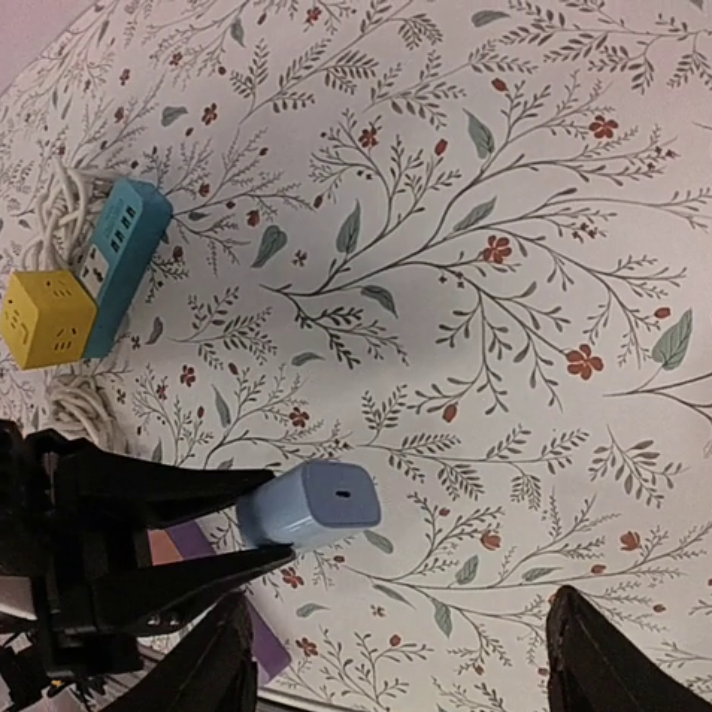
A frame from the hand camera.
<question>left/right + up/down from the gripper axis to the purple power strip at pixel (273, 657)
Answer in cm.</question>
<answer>9.3 centimetres to the left and 26.9 centimetres down</answer>
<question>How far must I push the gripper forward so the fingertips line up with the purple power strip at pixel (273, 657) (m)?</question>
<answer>0.150 metres</answer>
